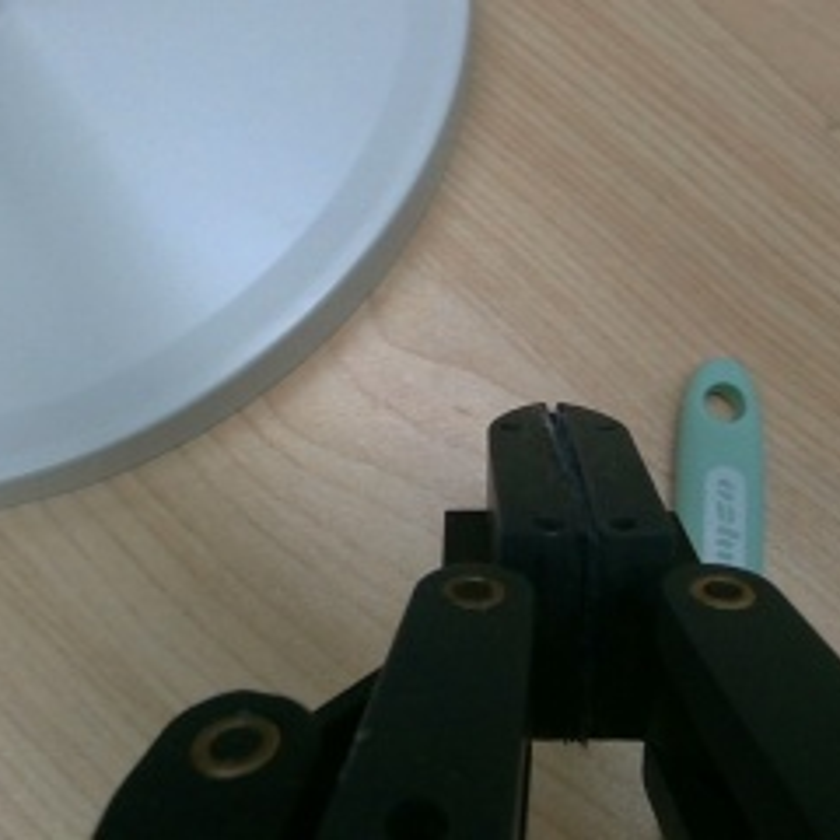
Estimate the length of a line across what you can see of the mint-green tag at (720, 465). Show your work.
Physical span ≈ 1.5 cm
Edge pixels: (677, 465), (761, 465)
Span in the image = 761 − 677 = 84 px
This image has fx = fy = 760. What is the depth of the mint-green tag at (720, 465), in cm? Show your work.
Depth = focal length × physical span ÷ span in the image = 760 × 1.5 ÷ 84 = 13.6 cm
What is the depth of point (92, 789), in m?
0.122
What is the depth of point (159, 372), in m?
0.131
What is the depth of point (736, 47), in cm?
16.1
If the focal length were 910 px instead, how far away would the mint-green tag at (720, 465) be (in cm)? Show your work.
Depth = focal length × physical span ÷ span in the image = 910 × 1.5 ÷ 84 = 16.2 cm
